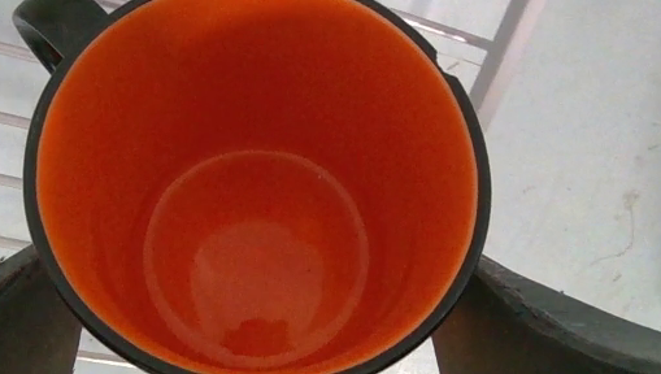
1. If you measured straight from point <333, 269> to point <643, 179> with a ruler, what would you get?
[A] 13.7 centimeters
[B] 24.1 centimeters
B
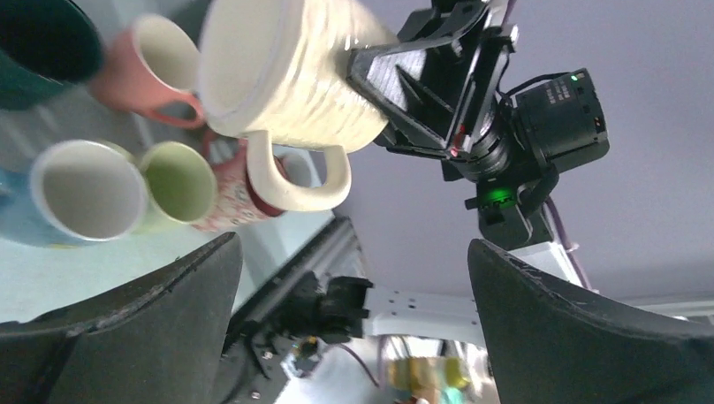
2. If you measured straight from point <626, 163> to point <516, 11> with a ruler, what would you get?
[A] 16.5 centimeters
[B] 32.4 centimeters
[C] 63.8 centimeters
B
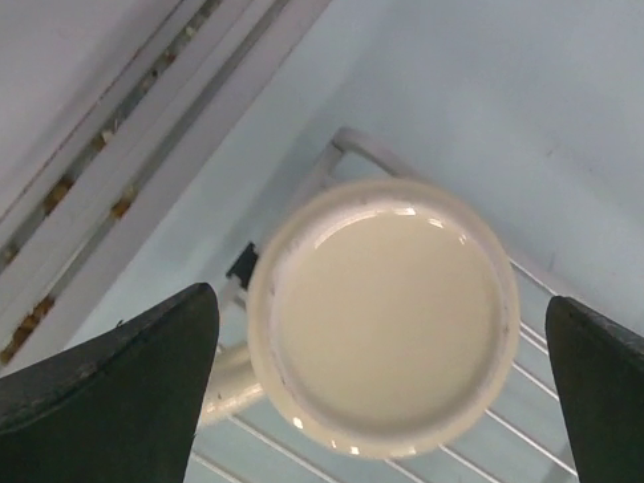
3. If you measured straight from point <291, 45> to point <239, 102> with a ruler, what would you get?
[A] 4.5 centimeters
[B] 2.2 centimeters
A
